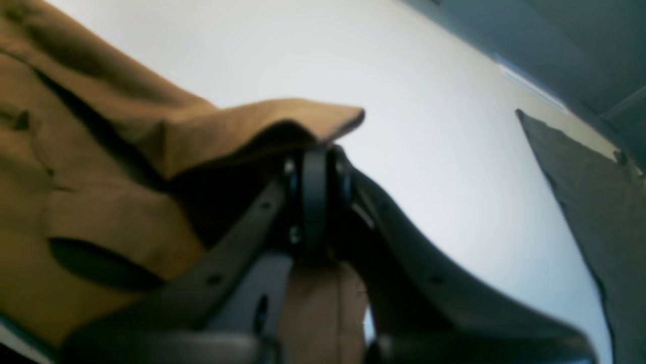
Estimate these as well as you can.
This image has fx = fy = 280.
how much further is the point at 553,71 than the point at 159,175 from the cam 605 millimeters
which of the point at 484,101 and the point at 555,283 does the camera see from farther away The point at 484,101
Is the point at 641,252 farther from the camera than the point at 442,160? Yes
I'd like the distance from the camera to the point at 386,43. 476 millimeters
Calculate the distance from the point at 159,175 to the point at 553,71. 1012 millimeters
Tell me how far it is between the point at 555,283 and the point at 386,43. 437 millimeters
